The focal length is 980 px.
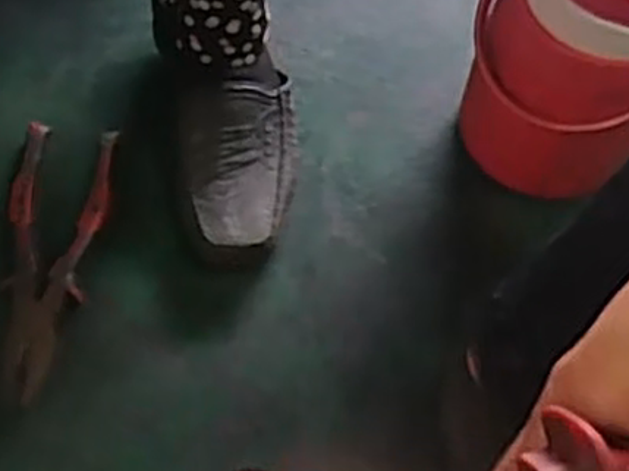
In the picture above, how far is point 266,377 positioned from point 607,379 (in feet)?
1.32

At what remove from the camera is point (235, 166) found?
650 millimetres

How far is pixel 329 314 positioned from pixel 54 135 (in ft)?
0.73

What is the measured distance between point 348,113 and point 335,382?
204 millimetres

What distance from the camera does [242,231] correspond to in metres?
0.63

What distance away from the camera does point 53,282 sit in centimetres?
60.9

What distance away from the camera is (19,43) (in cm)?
72.2

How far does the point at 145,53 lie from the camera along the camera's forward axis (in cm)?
71.7

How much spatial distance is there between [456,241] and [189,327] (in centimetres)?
18.9

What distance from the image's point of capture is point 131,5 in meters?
0.74

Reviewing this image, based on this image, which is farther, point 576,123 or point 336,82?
point 336,82

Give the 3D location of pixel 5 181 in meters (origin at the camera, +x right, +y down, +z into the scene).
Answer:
(-0.212, -0.037, 0.659)

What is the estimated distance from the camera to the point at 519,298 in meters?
0.52

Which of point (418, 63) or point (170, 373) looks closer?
point (170, 373)

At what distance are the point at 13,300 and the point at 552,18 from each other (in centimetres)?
36.5

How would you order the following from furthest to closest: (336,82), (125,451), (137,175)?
(336,82) > (137,175) > (125,451)

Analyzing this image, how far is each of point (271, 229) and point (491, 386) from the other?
0.18 m

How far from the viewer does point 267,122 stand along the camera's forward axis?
2.184 feet

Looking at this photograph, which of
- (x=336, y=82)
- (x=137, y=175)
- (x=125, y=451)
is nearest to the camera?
(x=125, y=451)

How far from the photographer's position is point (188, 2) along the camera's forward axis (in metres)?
0.56

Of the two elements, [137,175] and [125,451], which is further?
[137,175]

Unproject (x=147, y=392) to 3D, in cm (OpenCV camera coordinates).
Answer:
(-10.2, 9.5, 59.9)

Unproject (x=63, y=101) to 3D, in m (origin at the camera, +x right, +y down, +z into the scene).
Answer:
(-0.183, -0.097, 0.701)
